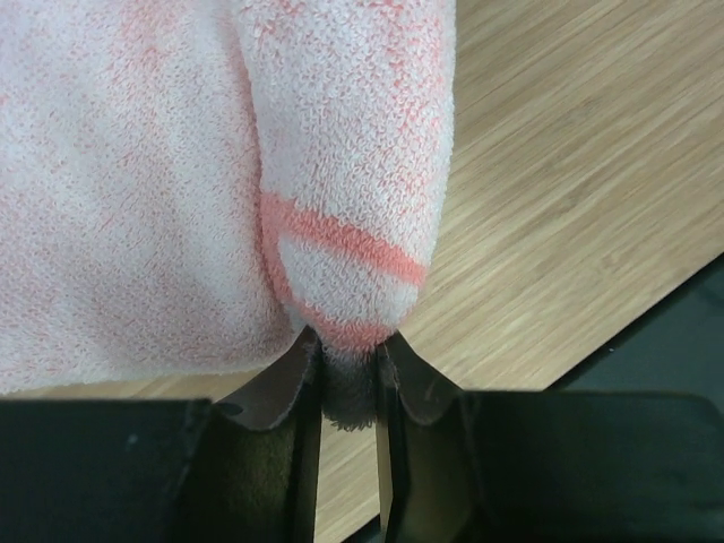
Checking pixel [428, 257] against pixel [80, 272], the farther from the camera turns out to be pixel [80, 272].
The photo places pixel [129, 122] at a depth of 0.132 m.
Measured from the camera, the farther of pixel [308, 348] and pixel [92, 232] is pixel [92, 232].
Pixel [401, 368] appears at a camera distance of 0.098 m.
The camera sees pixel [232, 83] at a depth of 0.133 m.
